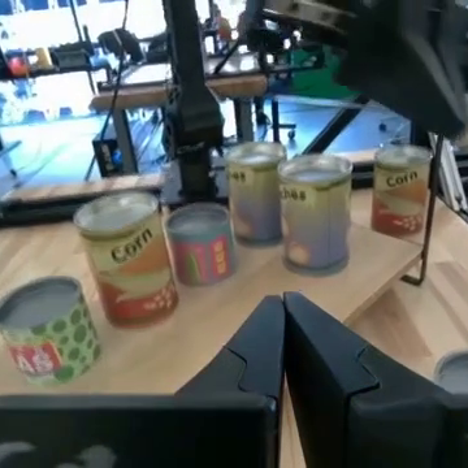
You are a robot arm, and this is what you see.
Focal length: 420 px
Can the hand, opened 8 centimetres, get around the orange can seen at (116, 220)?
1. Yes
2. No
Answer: 1
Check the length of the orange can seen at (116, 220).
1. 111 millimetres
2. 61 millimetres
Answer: 1
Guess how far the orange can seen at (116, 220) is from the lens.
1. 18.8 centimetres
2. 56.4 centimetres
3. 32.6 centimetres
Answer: 3
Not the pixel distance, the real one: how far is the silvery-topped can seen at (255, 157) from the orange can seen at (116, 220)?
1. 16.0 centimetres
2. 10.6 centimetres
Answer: 1
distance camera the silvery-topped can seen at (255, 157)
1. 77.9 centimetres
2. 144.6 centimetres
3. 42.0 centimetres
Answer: 3
